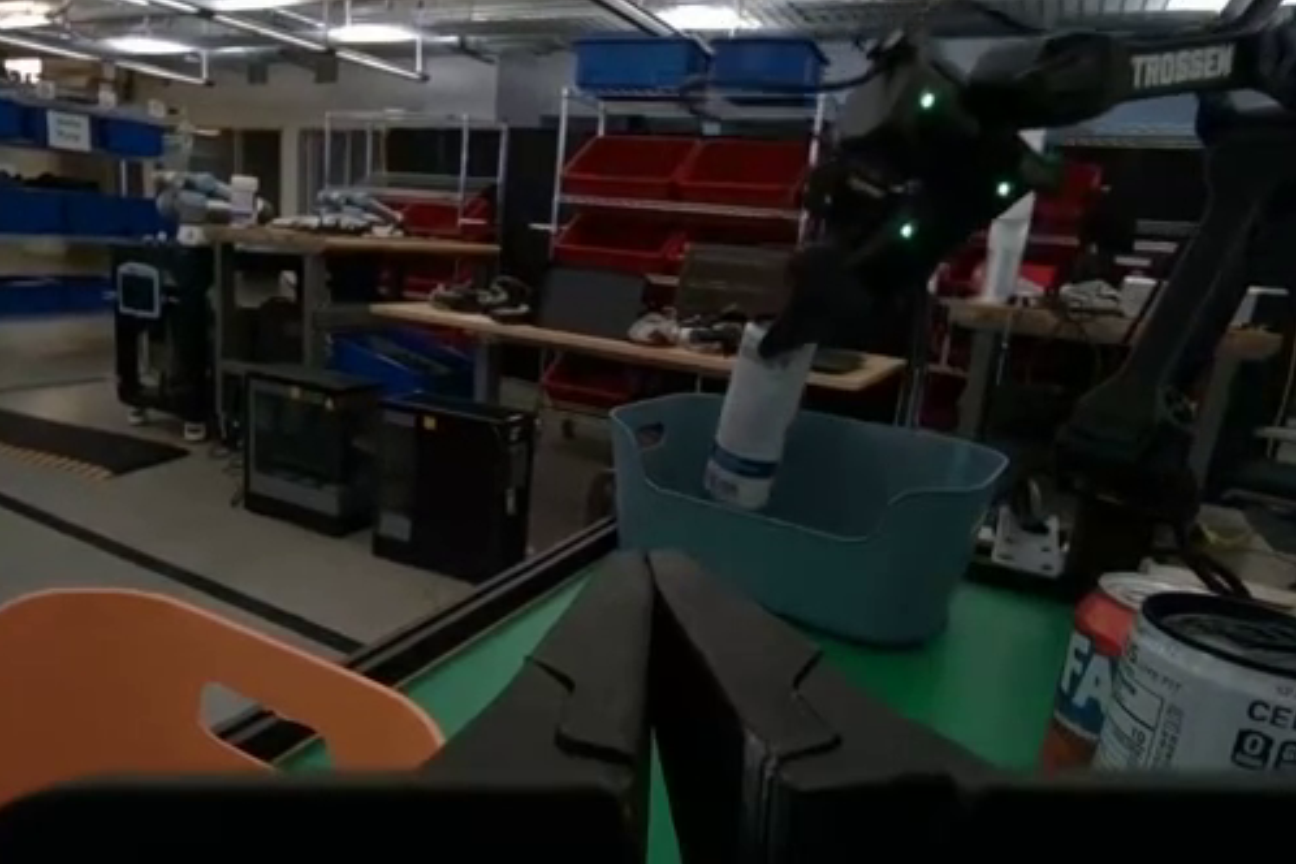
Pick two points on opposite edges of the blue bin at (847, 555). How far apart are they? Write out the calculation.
Real size ~ 24.9 cm
Opposite edges: (618, 490), (972, 549)
Apparent size = sqrt((972 - 618)**2 + (549 - 490)**2) = 359 px
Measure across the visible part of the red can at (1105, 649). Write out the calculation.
Real size ~ 9.3 cm
Opposite edges: (1041, 754), (1149, 579)
Apparent size = sqrt((1149 - 1041)**2 + (754 - 579)**2) = 206 px
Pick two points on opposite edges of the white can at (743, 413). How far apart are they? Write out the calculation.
Real size ~ 4.8 cm
Opposite edges: (721, 406), (786, 426)
Apparent size = sqrt((786 - 721)**2 + (426 - 406)**2) = 68 px
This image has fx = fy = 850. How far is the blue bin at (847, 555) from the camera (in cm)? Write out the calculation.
Distance from the camera = focal length * real size / apparent size = 850 * 24.9 / 359 = 59.0 cm
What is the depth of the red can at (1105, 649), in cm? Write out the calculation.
Distance from the camera = focal length * real size / apparent size = 850 * 9.3 / 206 = 38.4 cm
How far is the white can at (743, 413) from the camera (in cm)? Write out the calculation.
Distance from the camera = focal length * real size / apparent size = 850 * 4.8 / 68 = 60.0 cm
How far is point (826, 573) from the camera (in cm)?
55.6
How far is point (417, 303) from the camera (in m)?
3.288
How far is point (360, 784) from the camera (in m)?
0.035
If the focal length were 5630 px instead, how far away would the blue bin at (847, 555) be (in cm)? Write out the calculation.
Distance from the camera = focal length * real size / apparent size = 5630 * 24.9 / 359 = 390.5 cm
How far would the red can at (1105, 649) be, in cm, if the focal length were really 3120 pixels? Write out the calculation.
Distance from the camera = focal length * real size / apparent size = 3120 * 9.3 / 206 = 140.9 cm
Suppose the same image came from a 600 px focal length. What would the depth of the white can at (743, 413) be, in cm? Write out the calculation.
Distance from the camera = focal length * real size / apparent size = 600 * 4.8 / 68 = 42.4 cm
